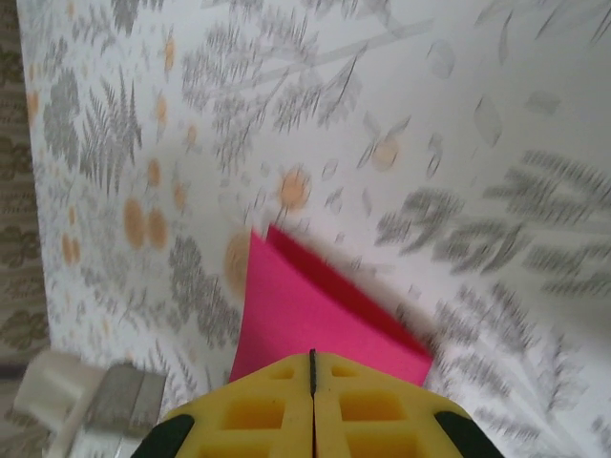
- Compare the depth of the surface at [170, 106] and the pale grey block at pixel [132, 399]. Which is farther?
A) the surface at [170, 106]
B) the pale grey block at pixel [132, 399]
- A
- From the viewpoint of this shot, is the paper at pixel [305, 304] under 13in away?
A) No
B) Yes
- B
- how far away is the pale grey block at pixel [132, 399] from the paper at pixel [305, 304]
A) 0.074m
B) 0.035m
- A
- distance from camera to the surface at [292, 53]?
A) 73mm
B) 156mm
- B
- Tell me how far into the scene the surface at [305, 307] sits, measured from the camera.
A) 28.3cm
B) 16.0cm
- B
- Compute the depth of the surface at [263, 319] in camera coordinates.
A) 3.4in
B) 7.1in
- B
